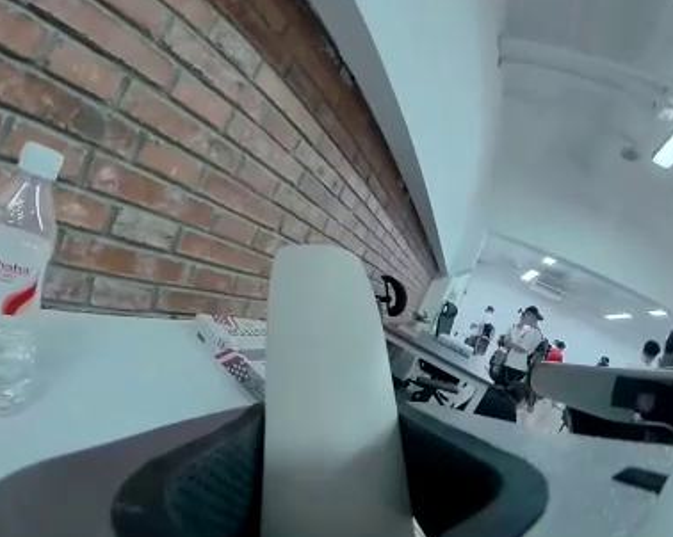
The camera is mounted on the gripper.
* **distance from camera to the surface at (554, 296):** 414.3 cm
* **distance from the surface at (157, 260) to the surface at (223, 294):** 18.5 cm
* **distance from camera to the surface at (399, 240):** 145.2 cm
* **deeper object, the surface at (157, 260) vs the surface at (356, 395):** the surface at (157, 260)
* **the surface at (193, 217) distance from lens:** 45.2 cm
